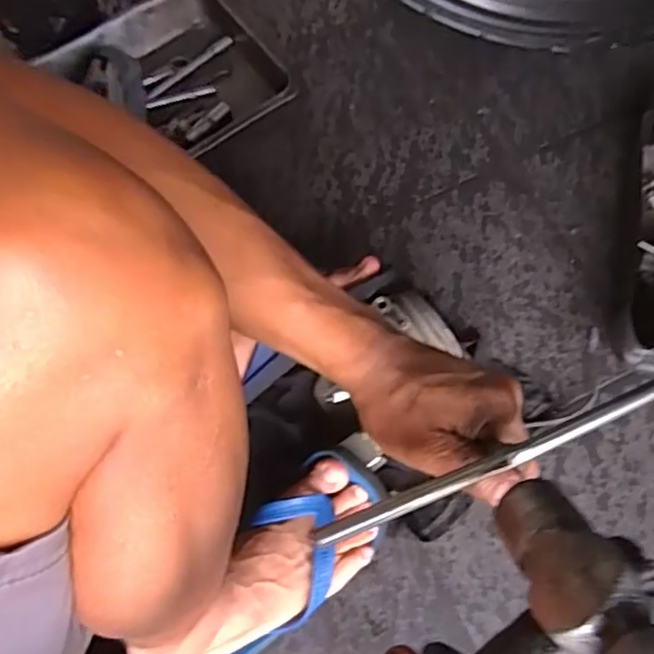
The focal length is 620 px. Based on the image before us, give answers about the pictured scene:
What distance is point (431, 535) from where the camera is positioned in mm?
556

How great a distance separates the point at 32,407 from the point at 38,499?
42 mm

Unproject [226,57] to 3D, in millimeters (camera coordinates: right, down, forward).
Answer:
(-114, -336, 869)

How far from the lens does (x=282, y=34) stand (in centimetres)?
88.3

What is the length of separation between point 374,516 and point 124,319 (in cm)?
13.8

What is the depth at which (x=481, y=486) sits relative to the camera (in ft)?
1.000

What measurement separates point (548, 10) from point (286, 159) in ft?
1.160

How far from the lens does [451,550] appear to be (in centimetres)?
55.8

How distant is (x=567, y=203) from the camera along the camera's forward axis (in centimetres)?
69.6

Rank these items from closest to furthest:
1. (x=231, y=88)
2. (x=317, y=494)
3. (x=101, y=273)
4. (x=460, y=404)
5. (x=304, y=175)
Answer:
(x=101, y=273), (x=460, y=404), (x=317, y=494), (x=304, y=175), (x=231, y=88)

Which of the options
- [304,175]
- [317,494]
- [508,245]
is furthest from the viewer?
[304,175]

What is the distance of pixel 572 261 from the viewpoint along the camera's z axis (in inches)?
26.03

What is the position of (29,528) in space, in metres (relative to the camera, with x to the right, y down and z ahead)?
(-0.102, 0.073, 0.237)

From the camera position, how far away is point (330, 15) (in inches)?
34.63

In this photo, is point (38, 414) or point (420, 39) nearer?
point (38, 414)

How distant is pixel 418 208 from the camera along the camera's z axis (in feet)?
2.389

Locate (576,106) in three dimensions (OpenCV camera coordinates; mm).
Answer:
(314, -274, 760)

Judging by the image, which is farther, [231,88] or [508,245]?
[231,88]

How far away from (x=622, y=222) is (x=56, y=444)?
2.096 ft

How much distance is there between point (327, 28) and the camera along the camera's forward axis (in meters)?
0.872

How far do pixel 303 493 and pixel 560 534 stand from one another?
0.366 m

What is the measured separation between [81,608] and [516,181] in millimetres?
622

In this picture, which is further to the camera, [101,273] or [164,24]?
[164,24]
